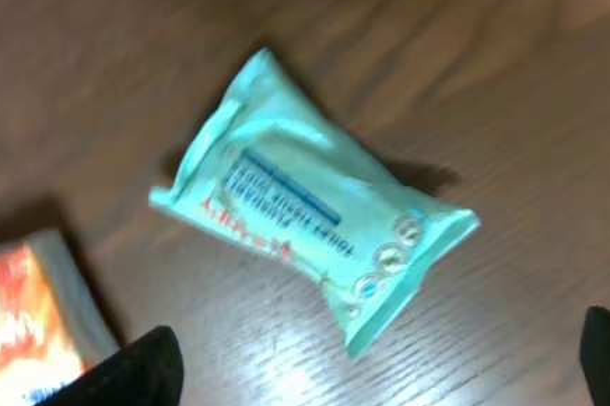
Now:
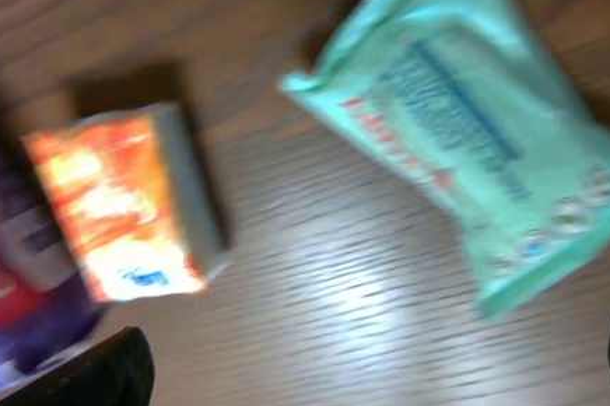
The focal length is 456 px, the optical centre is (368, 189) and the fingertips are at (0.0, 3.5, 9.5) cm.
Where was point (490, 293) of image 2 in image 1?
[352, 334]
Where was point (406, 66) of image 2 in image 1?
[238, 169]
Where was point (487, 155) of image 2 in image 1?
[314, 225]
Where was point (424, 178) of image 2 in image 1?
[273, 252]
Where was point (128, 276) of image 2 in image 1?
[30, 397]
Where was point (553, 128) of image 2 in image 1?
[363, 194]
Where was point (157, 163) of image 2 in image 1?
[42, 283]
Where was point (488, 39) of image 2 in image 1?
[300, 139]
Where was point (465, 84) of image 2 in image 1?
[285, 176]
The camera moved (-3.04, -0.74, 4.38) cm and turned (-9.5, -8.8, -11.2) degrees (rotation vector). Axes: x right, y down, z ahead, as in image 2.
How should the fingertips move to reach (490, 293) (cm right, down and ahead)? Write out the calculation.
Match in image 1: (352, 334)
Lens distortion: small
Corrected for the turn = (352, 334) rotated by (9.5, 8.8, 11.2) degrees = (402, 256)
Shift in x = 402 - 490 = -88 px
Pixels from centre = 402 - 368 = 34 px
Depth = (focal length * move right - pixels from centre * move ahead) / shift = (456 * (-3.04) - 34 * 4.38) / (-88) = (-1386.24 - 148.92) / (-88) = -1535.16 / (-88) = 17.4 cm
Right of the camera = (x - centre x) * depth / focal length = (490 - 368) * 17.4 / 456 = 4.7 cm
Down from the camera = (y - centre y) * depth / focal length = (293 - 189) * 17.4 / 456 = 4.0 cm
Offset = (right, down, depth) - fingertips = (4.7, 4.0, 17.4) - (0.0, 3.5, 9.5) = (4.7, 0.5, 7.9) cm
Is that point where the fingertips would close? no
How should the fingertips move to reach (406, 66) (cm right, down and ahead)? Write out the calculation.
Match in image 1: (238, 169)
Lens distortion: small
Corrected for the turn = (238, 169) rotated by (9.5, 8.8, 11.2) degrees = (322, 76)
Shift in x = 322 - 406 = -84 px
Pixels from centre = 322 - 368 = -46 px
Depth = (focal length * move right - pixels from centre * move ahead) / shift = (456 * (-3.04) - (-46) * 4.38) / (-84) = (-1386.24 - (-201.48)) / (-84) = -1184.76 / (-84) = 14.1 cm
Right of the camera = (x - centre x) * depth / focal length = (406 - 368) * 14.1 / 456 = 1.2 cm
Down from the camera = (y - centre y) * depth / focal length = (66 - 189) * 14.1 / 456 = -3.8 cm
Offset = (right, down, depth) - fingertips = (1.2, -3.8, 14.1) - (0.0, 3.5, 9.5) = (1.2, -7.3, 4.6) cm
Is that point where the fingertips would close? no
